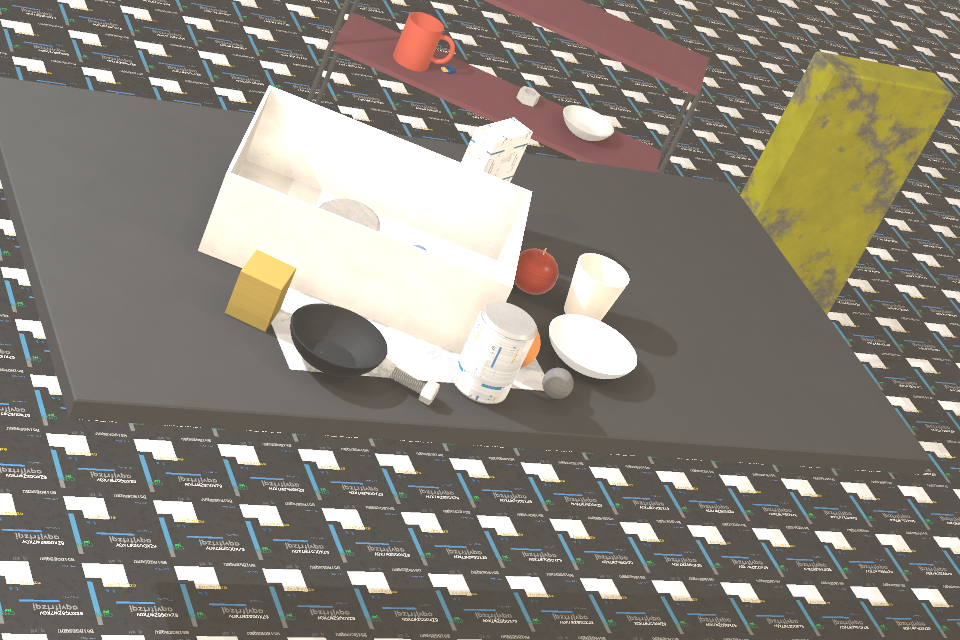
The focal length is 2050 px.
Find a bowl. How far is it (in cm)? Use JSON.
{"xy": [337, 340], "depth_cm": 252.0}
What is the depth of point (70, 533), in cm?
329.3
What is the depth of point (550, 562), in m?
3.70
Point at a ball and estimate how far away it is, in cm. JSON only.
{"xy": [557, 383], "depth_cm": 258.4}
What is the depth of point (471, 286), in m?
2.56
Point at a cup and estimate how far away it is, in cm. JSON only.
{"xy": [595, 286], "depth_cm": 273.7}
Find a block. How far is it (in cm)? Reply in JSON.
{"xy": [260, 290], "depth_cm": 246.1}
